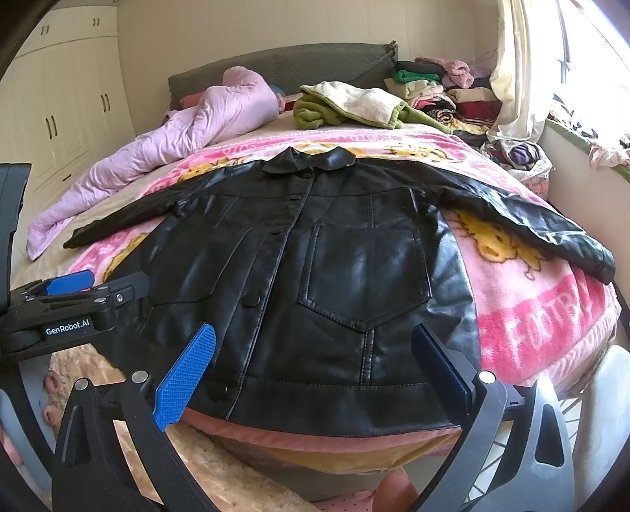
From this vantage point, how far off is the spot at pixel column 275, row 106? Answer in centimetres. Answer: Maybe 116.5cm.
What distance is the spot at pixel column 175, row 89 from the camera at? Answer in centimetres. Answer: Maybe 164.4cm.
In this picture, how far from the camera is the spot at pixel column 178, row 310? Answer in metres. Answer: 0.227m.
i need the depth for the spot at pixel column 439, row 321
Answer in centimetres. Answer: Roughly 18.7cm from the viewpoint.
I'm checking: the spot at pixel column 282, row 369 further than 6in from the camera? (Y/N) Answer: Y
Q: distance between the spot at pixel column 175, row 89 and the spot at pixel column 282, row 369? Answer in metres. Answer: Roughly 2.629m in a straight line.
